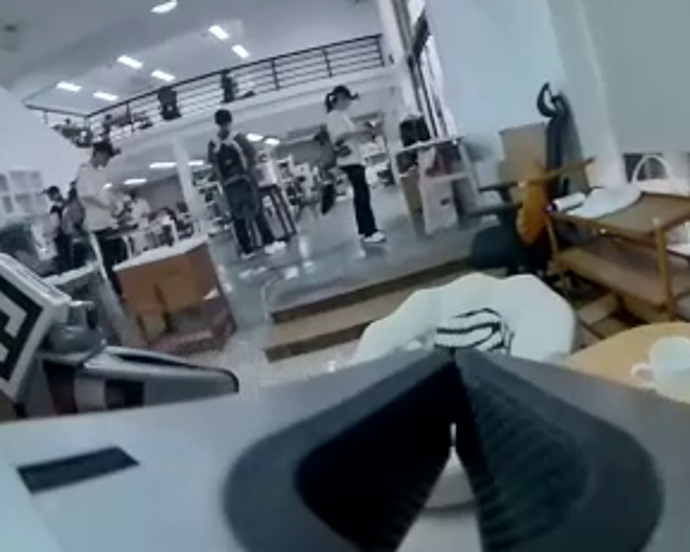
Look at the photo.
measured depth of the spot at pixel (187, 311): 289 cm
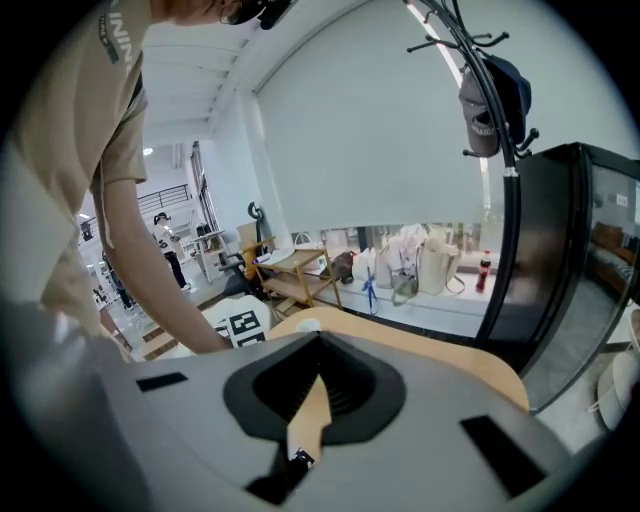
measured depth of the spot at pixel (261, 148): 138 cm
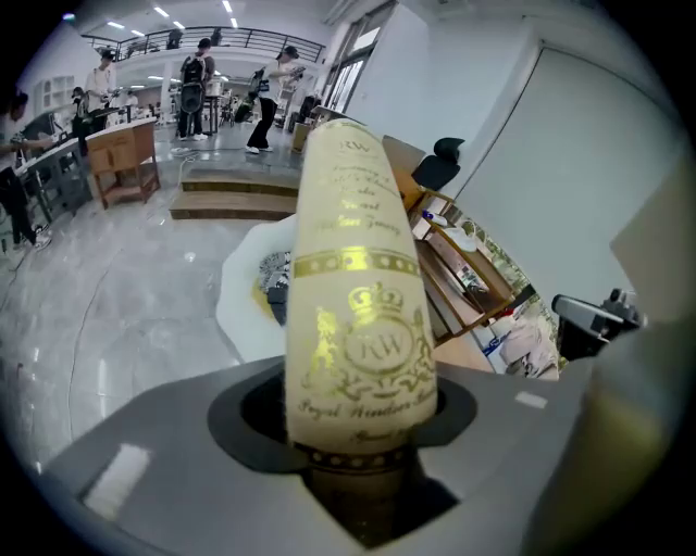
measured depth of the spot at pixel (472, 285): 96 cm
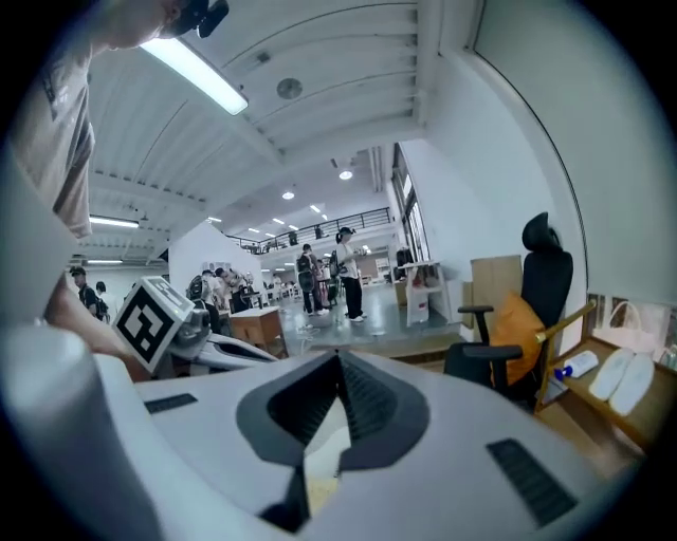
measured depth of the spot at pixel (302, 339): 212 cm
